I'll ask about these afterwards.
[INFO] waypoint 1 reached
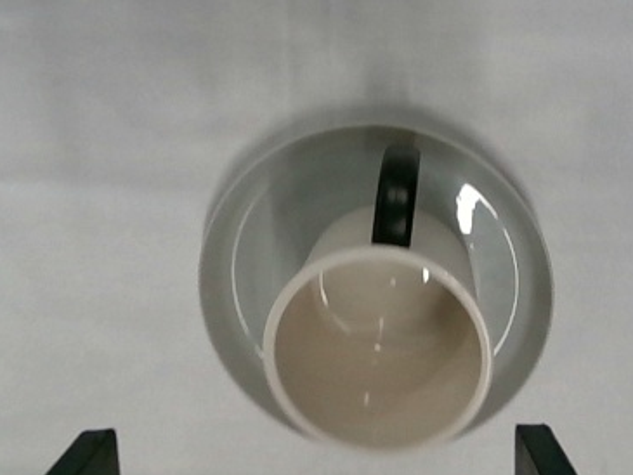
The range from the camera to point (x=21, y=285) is 40cm.
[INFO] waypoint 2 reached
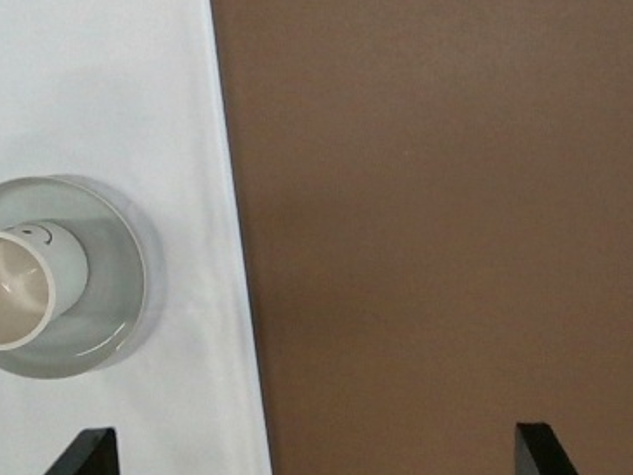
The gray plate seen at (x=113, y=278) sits 62cm from the camera.
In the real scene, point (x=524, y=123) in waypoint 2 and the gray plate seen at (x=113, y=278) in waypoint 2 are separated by 39cm, point to point.
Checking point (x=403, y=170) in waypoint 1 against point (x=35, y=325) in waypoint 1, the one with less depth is point (x=403, y=170) in waypoint 1.
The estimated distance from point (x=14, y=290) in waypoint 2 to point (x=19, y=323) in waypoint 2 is 5cm.
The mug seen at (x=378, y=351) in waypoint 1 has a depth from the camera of 36cm.
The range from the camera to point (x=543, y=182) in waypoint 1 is 33cm.
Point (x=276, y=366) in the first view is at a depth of 29cm.
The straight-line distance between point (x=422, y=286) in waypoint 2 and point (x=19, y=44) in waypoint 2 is 42cm.
